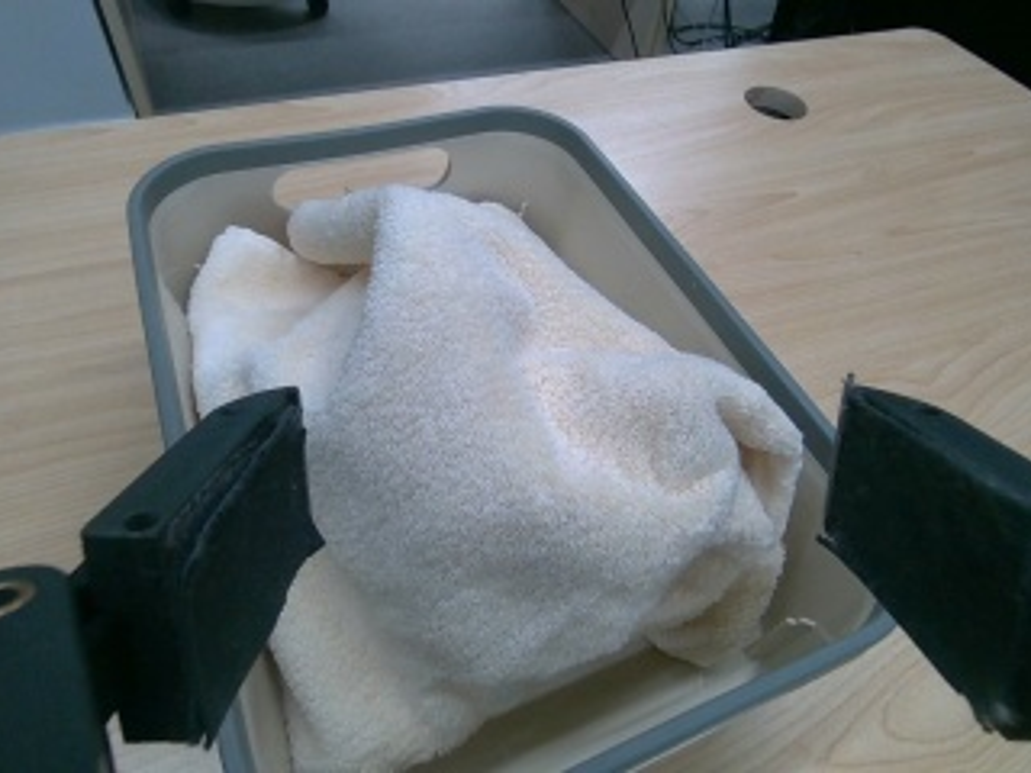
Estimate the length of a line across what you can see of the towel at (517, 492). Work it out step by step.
Physical span ≈ 14.3 cm
Edge pixels: (439, 195), (567, 677)
Span in the image = √((567 − 439)² + (677 − 195)²) = 499 px
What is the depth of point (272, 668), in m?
0.212
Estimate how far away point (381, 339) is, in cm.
18.4
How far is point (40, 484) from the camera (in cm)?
28.2
